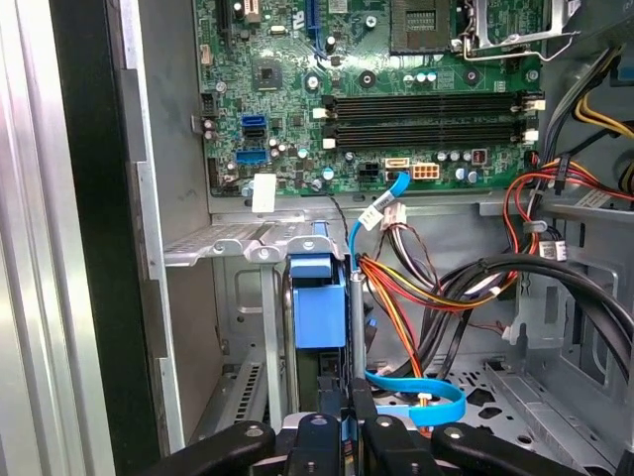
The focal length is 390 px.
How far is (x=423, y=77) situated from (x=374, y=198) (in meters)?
0.093

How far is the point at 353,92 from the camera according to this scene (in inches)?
11.15

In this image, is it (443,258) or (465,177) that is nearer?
(465,177)

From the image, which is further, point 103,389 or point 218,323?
point 218,323

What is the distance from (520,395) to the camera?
29.0 centimetres

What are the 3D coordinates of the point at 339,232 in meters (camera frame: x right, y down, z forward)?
(0.017, -0.008, 0.303)

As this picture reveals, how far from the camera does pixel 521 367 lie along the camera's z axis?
32.2 cm

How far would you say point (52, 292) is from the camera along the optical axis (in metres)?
0.326

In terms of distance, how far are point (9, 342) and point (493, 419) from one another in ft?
1.282

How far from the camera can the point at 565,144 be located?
298mm

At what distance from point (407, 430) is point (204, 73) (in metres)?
0.267

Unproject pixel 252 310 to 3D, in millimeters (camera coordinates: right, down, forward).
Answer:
(-54, 56, 324)

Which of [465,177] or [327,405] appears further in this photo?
[465,177]

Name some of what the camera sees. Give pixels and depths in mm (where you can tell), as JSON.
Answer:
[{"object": "thin blue data cable", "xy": [448, 410]}, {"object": "disk", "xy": [318, 301], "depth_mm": 162}]

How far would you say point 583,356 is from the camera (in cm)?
31.3

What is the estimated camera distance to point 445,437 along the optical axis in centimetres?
10.4

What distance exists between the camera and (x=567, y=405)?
10.57 inches

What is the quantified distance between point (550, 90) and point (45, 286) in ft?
1.418
